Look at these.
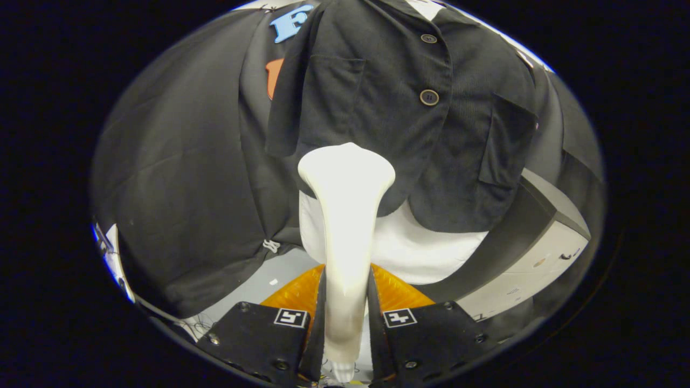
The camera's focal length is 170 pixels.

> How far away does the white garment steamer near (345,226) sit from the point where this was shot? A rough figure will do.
The z-distance from the camera to the white garment steamer near (345,226) is 13 cm.
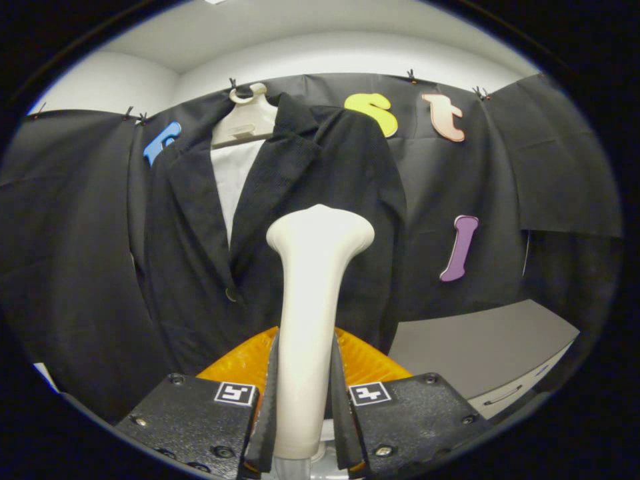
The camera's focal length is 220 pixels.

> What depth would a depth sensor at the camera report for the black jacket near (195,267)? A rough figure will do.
In this image, the depth of the black jacket near (195,267) is roughly 25 cm.
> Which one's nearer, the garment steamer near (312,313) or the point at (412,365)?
In the comparison between the garment steamer near (312,313) and the point at (412,365), the closer to the camera is the garment steamer near (312,313).
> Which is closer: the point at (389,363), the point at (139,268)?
When the point at (389,363) and the point at (139,268) are compared by distance to the camera, the closer is the point at (389,363).
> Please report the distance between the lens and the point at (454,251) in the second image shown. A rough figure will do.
The photo places the point at (454,251) in the second image shown at a depth of 72 cm.
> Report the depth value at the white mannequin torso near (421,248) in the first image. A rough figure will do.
The range from the camera to the white mannequin torso near (421,248) in the first image is 26 cm.
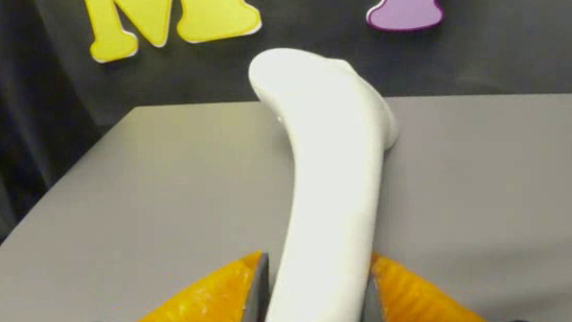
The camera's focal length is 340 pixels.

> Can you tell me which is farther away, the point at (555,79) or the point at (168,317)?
Ranking the point at (555,79) and the point at (168,317) by depth, the farther comes out as the point at (555,79).
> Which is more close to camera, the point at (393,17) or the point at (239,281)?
Looking at the point at (393,17) and the point at (239,281), the camera sits closer to the point at (239,281).
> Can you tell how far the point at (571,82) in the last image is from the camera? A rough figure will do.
The distance between the camera and the point at (571,82) in the last image comes out to 44 cm.
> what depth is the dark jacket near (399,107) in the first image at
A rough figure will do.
The dark jacket near (399,107) in the first image sits 17 cm from the camera.
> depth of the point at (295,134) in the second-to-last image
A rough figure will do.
The z-distance from the camera to the point at (295,134) in the second-to-last image is 25 cm.
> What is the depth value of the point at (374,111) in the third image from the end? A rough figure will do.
The distance between the camera and the point at (374,111) in the third image from the end comes out to 18 cm.
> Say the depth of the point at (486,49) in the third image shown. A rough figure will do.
The distance between the lens and the point at (486,49) in the third image shown is 52 cm.
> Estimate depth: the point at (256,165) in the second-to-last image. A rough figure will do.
The estimated depth of the point at (256,165) in the second-to-last image from the camera is 25 cm.
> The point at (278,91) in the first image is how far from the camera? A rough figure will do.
The point at (278,91) in the first image sits 21 cm from the camera.
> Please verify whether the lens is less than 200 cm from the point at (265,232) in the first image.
yes
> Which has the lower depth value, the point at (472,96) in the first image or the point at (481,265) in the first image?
Measured from the camera, the closer of the point at (472,96) in the first image and the point at (481,265) in the first image is the point at (472,96) in the first image.
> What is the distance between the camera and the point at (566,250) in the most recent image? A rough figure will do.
The depth of the point at (566,250) in the most recent image is 11 cm.
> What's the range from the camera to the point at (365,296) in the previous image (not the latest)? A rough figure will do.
The camera sees the point at (365,296) in the previous image (not the latest) at a depth of 24 cm.
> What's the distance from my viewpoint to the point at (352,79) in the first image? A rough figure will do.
The range from the camera to the point at (352,79) in the first image is 17 cm.
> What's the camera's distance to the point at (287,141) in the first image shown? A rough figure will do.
The distance between the camera and the point at (287,141) in the first image shown comes out to 25 cm.
